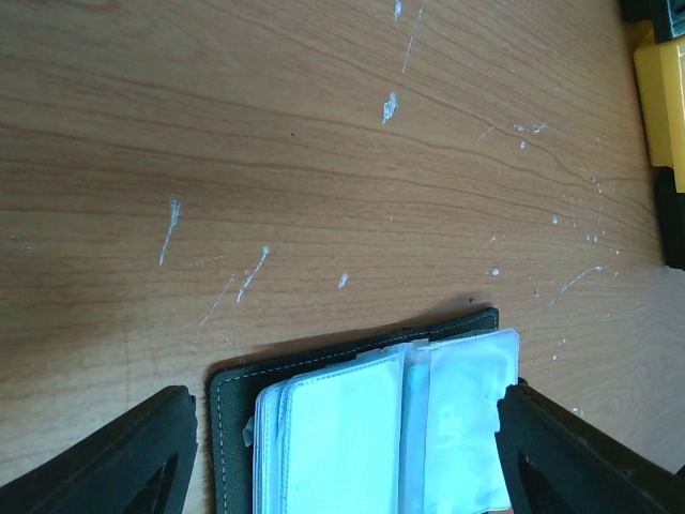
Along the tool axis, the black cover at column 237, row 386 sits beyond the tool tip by 3.3 cm.
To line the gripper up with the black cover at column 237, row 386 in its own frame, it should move 3.5 cm left and 2.2 cm down.
